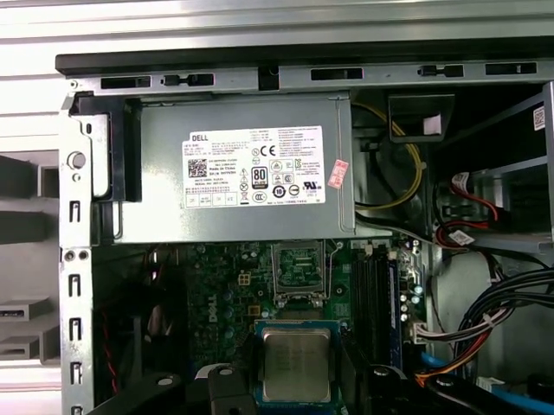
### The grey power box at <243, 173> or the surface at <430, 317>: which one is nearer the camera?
The grey power box at <243, 173>

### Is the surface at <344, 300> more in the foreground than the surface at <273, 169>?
No

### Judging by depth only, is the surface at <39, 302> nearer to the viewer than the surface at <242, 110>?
No

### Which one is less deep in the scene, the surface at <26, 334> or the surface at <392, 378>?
The surface at <392, 378>

